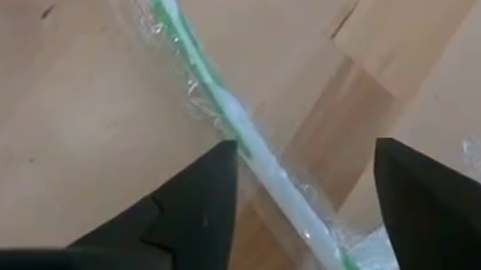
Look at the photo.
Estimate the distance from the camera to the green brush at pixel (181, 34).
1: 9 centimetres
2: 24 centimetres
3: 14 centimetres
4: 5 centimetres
3
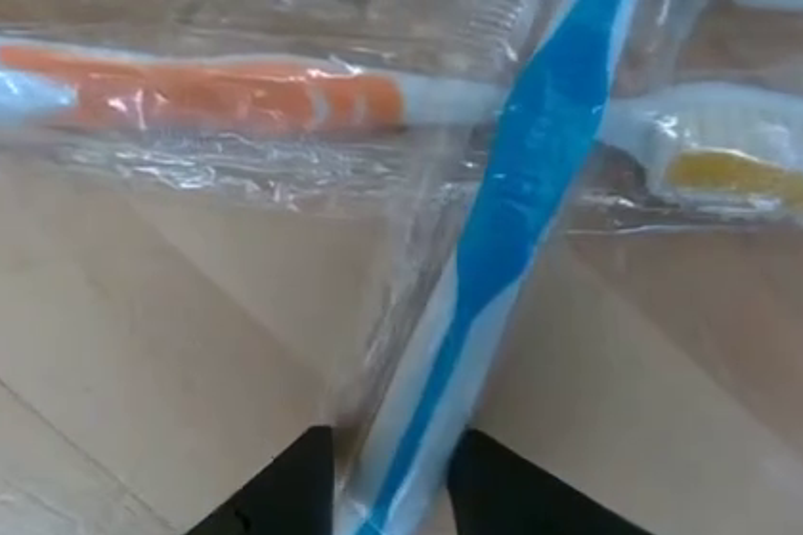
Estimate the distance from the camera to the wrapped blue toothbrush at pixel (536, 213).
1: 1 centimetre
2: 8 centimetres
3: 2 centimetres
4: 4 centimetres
2
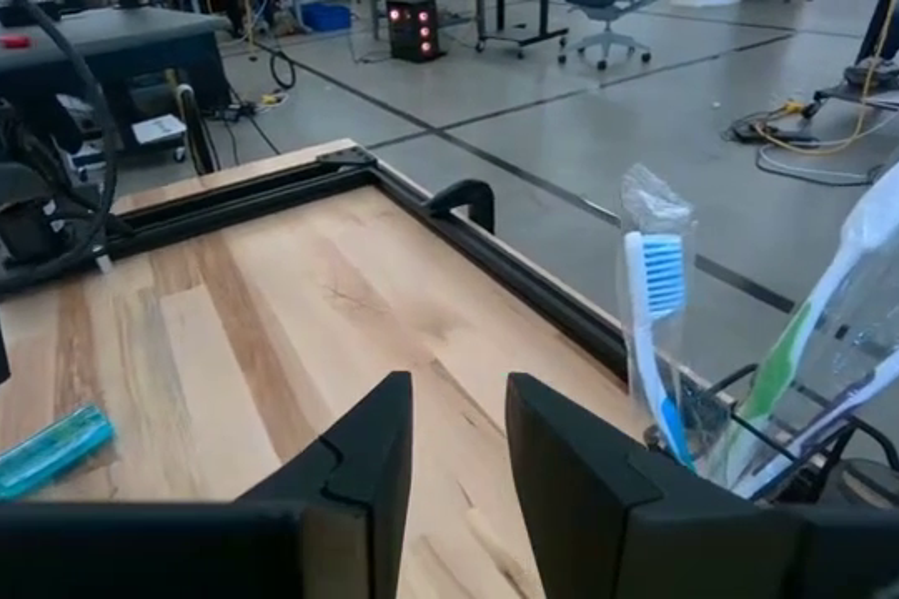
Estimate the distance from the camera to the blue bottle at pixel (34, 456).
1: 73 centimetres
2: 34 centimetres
2
